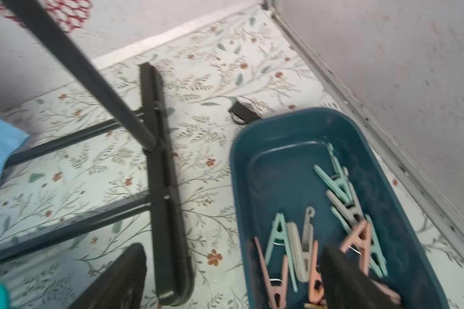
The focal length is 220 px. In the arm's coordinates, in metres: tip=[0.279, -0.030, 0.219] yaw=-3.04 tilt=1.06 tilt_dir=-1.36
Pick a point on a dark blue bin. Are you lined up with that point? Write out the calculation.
Dark blue bin: pixel (263, 150)
Going straight down, the gripper lands at: (266, 278)
Offset right in the picture ~ 0.007 m
Offset up in the picture ~ 0.155 m
Picture right, in the arm's axes = (cos(yaw), sin(yaw)) = (cos(-3.04), sin(-3.04)) = (-0.995, -0.101)
Picture up, in the arm's axes = (-sin(yaw), cos(yaw)) = (0.101, -0.995)
Move = offset right * picture right + offset up * picture up = 0.007 * (-0.995, -0.101) + 0.155 * (0.101, -0.995) = (0.009, -0.155) m
New position = tip + move = (0.279, -0.030) + (0.009, -0.155) = (0.288, -0.185) m
Distance to move = sqrt(0.009**2 + (-0.155)**2) = 0.155 m
Lined up (within 0.02 m)? 0.155 >= 0.02, so no
